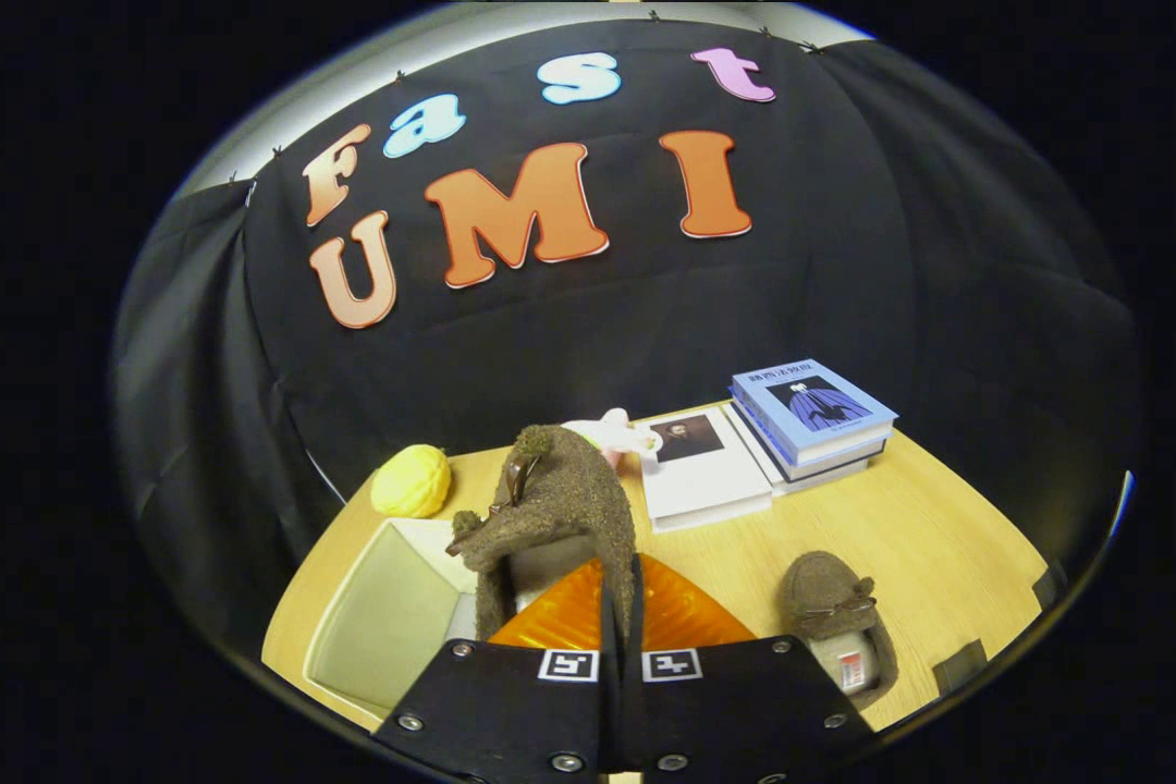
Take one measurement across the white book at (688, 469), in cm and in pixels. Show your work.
Actual size ≈ 16.0 cm
Edge pixels: (643, 479), (753, 456)
Size in the image = √((753 - 643)² + (479 - 456)²) = 112 px
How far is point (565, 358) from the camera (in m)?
0.76
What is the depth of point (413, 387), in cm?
76.3
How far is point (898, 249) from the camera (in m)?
0.59
